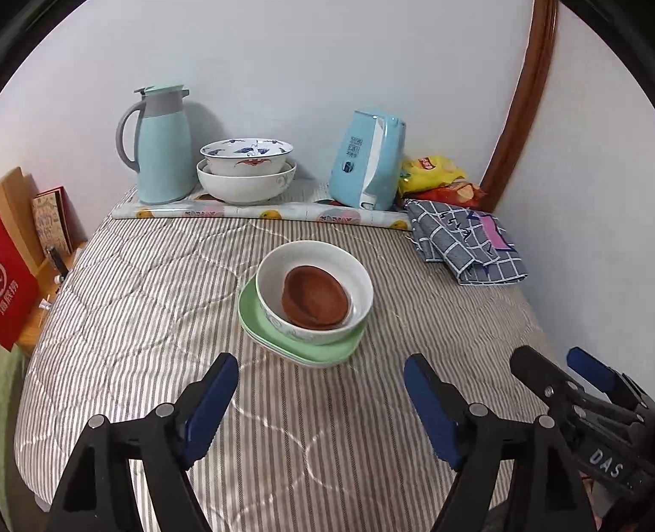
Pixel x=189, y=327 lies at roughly 27.9 centimetres from the camera.
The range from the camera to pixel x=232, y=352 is 26.9 centimetres.
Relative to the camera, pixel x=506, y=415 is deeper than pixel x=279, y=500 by 9.2 centimetres.
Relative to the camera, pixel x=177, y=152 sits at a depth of 40.9 centimetres.
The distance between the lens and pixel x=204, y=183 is 41.5 centimetres.
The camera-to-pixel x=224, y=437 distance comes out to 19.8 centimetres.
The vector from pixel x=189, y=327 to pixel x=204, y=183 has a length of 26.6 centimetres.
